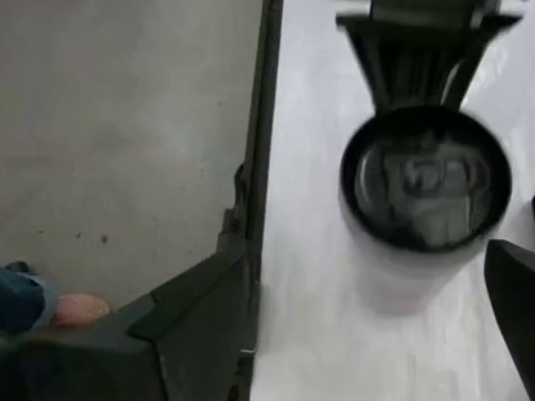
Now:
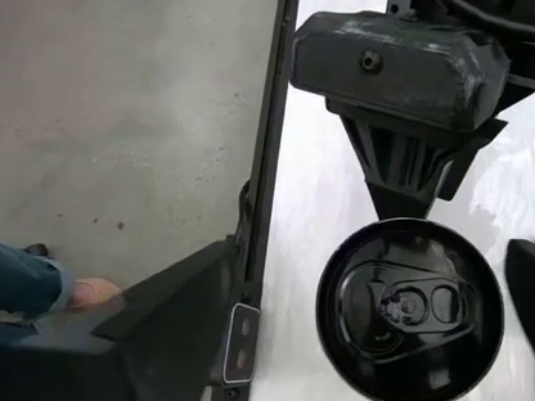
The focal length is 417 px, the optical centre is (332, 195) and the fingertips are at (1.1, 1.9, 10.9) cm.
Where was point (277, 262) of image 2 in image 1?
[274, 241]
